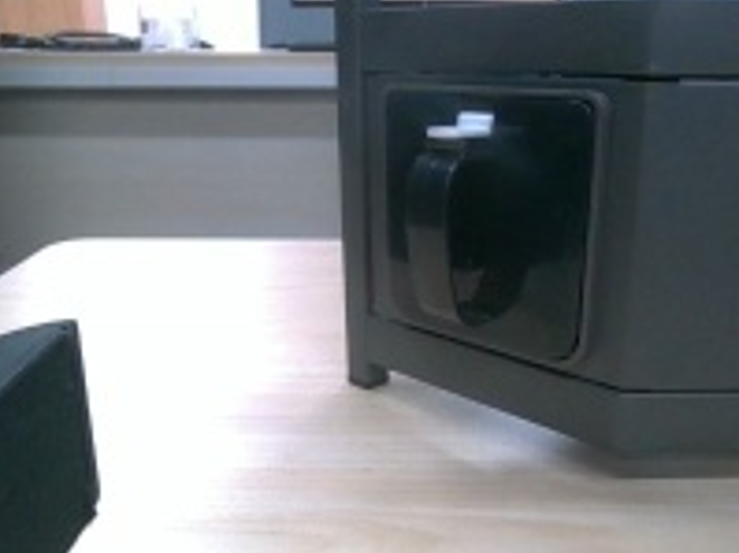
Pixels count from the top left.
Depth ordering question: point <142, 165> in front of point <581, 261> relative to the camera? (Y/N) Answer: N.
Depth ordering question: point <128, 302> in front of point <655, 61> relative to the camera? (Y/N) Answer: N.
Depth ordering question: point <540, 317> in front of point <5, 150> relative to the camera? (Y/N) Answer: Y.
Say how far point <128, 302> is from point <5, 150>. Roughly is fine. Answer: Approx. 1342 millimeters.
